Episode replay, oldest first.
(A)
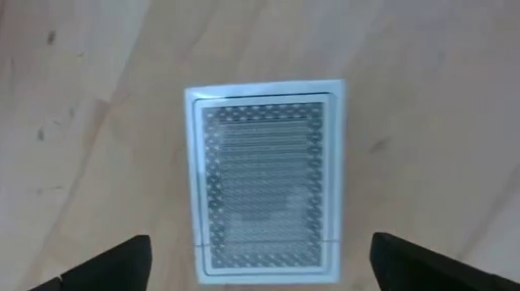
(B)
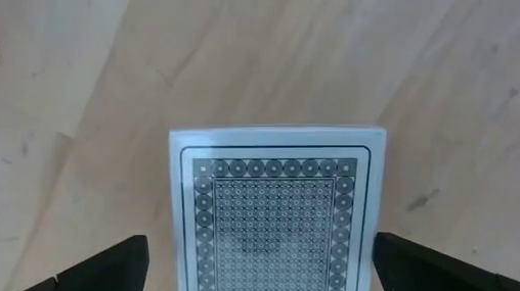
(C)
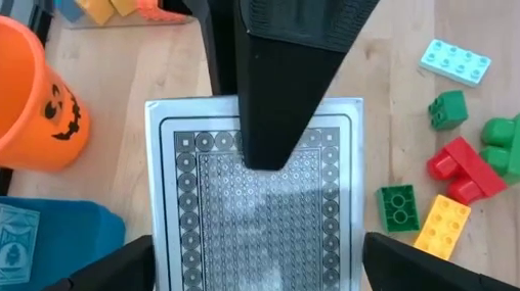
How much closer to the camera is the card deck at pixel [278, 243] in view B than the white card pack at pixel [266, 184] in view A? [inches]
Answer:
1.5 inches
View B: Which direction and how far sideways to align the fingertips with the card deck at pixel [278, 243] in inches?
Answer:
right by 0.3 inches
